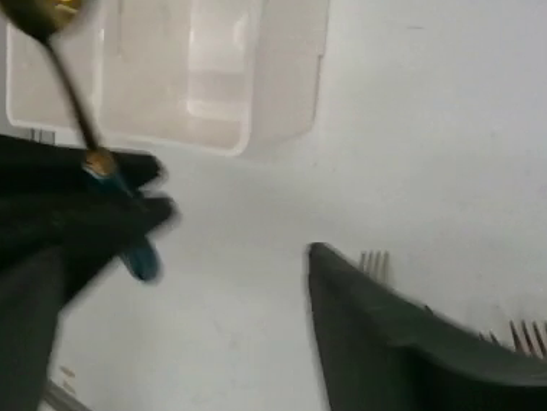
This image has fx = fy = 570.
Operator: If I'm looking through this camera, how far away is the surface at (x=498, y=312)? [inches] Leave out the unit.
Robot: 13.9
Operator: What's the distance between the surface at (x=261, y=404) and the surface at (x=95, y=332)? [inches] Leave out the unit.
Robot: 8.6
Operator: Which one's further back, the surface at (x=95, y=332) or the surface at (x=393, y=49)?
Robot: surface at (x=95, y=332)
Operator: Which is at a greater distance from the camera, the surface at (x=261, y=404) or the surface at (x=380, y=100)?
Robot: surface at (x=261, y=404)
Operator: depth from camera for the surface at (x=65, y=222)
[inches] Leave out the unit.
Robot: 7.4
Operator: What's the camera's distance to the surface at (x=451, y=12)? [inches] Leave out the unit.
Robot: 13.7
